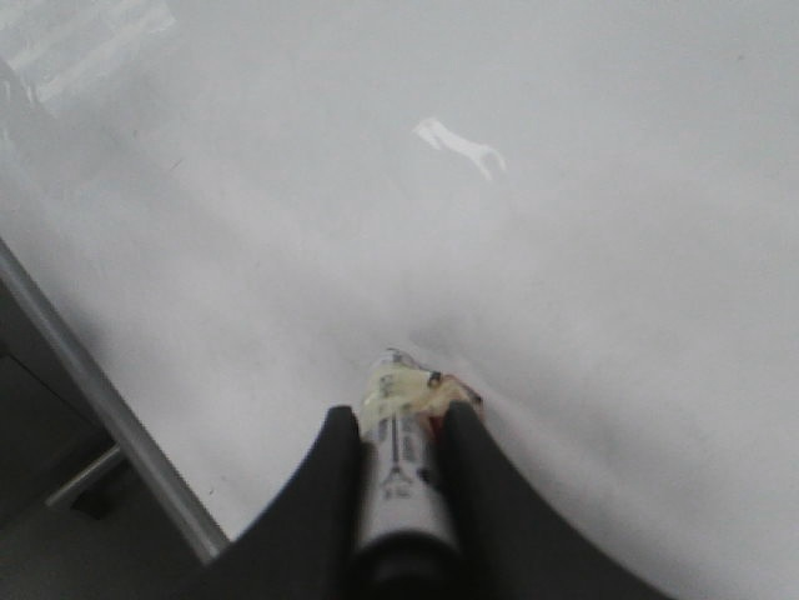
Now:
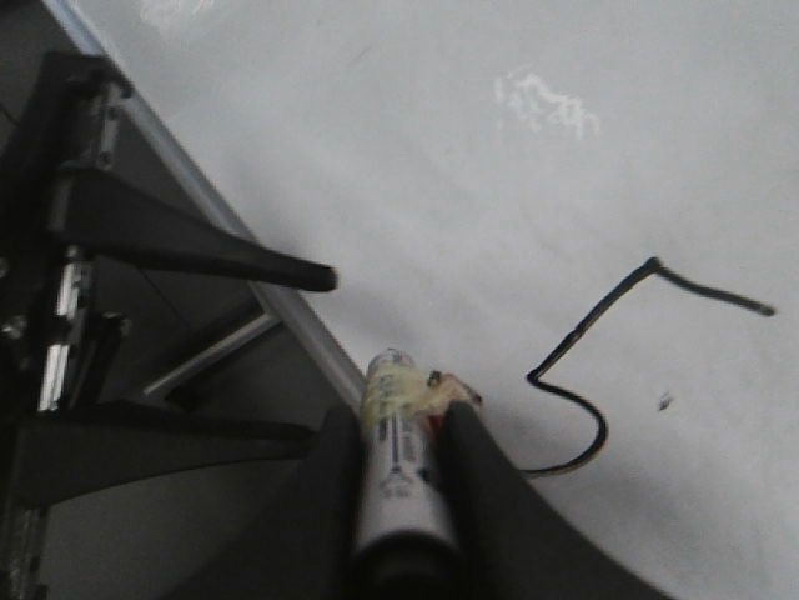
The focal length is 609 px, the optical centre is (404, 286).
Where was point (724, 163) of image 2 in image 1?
[478, 274]
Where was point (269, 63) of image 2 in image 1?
[88, 178]
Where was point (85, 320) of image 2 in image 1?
moved
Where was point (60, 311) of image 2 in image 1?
out of view
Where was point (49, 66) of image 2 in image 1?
moved
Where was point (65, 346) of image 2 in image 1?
out of view
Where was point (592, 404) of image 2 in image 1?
hidden
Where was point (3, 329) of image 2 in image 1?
out of view
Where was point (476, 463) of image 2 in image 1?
on the gripper
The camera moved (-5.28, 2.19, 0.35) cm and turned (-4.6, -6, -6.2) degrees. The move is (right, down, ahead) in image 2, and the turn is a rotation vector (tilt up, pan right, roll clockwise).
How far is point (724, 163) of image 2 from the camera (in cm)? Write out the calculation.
In image 1: (478, 274)
Lens distortion: small
Without the rotation = (478, 274) rotated by (4.6, 6, 6.2) degrees = (548, 236)
Parallax in x = 548 - 724 = -176 px
Pixels from centre = 548 - 404 = 144 px
Depth = (focal length * move right - pixels from centre * move ahead) / parallax = (609 * (-5.28) - 144 * 0.35) / (-176) = (-3215.52 - 50.4) / (-176) = -3265.92 / (-176) = 18.6 cm
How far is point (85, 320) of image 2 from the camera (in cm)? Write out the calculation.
In image 1: it moved, so can't triangulate
Depth: about 17.4 cm
